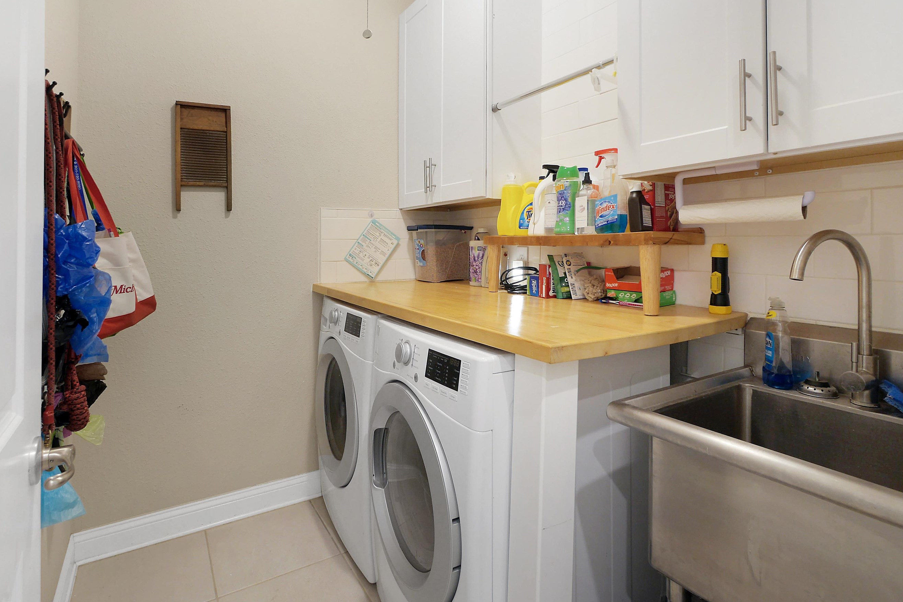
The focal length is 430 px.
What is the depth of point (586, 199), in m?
1.449
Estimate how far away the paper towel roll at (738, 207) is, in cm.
110.5
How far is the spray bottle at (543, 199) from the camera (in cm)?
166.3
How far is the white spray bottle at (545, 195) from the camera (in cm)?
166.3
